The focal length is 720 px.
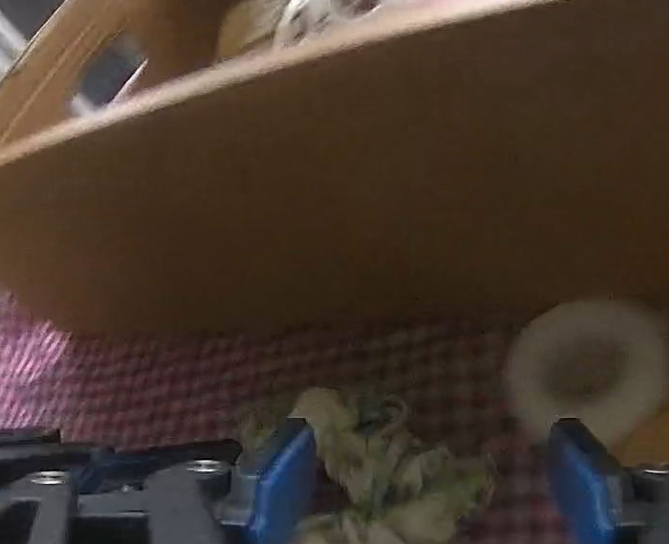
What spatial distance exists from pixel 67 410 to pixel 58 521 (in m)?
0.257

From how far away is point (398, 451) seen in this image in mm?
192

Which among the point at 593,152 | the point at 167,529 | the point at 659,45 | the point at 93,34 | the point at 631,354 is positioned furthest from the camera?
the point at 93,34

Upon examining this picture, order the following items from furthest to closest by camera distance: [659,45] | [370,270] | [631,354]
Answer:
[370,270]
[631,354]
[659,45]

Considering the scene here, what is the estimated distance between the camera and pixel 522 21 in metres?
0.137

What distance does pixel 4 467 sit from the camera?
8.07 inches

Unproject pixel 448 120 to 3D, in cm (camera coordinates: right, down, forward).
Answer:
(2.7, -3.6, 16.6)

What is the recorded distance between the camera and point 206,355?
29.4 centimetres

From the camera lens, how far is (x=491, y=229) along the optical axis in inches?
7.63

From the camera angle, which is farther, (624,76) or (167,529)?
(624,76)

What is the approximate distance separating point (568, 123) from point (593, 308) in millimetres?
71

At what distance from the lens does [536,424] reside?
0.640 ft

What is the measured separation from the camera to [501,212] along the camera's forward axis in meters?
0.186

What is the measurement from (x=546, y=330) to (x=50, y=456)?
16.2 centimetres

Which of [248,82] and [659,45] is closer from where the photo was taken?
[659,45]

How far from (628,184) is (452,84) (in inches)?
2.00

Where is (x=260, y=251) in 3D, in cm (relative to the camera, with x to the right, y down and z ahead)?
(-2.4, -0.7, 23.4)

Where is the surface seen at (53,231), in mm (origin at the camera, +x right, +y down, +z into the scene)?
(-110, -15, 264)

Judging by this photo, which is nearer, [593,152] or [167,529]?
[167,529]

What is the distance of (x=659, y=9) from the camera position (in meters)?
0.124

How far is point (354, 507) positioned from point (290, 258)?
0.278 feet

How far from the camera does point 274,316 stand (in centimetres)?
27.0
